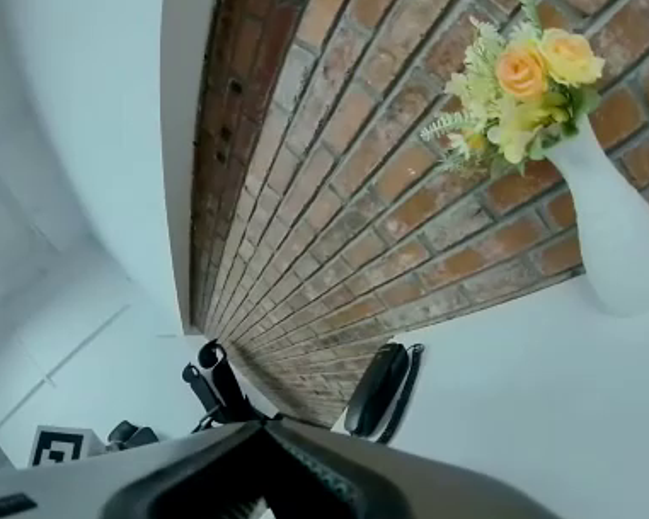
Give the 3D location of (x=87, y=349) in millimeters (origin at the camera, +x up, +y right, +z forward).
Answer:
(-847, -2267, 1738)

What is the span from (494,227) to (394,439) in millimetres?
337

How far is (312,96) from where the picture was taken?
38.3 centimetres

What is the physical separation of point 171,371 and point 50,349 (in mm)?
1312

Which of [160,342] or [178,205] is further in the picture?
[160,342]

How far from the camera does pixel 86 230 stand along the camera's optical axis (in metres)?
2.037

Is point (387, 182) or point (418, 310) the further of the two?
point (418, 310)

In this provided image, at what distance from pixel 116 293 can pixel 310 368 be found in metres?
2.268

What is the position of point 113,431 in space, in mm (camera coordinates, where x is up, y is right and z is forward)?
(-1605, -1915, 1564)

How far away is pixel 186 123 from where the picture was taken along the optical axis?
46.2cm

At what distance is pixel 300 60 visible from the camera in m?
0.352

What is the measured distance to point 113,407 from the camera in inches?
66.15

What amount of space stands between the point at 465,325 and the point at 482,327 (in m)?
0.040

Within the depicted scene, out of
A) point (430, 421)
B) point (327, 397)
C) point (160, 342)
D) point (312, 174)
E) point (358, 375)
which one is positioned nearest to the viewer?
point (430, 421)

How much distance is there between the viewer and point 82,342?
1.728 m

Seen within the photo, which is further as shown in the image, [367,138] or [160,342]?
[160,342]

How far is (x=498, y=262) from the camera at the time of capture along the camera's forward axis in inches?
14.72

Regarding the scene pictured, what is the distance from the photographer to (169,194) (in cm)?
59.0

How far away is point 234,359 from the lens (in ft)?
6.652

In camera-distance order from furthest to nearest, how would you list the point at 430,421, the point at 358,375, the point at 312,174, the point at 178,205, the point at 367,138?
the point at 358,375, the point at 178,205, the point at 312,174, the point at 367,138, the point at 430,421

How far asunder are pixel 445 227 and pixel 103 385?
2.897 m

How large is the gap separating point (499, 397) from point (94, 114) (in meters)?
1.062

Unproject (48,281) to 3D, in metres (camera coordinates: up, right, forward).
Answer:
(-0.153, -2.812, 1.722)
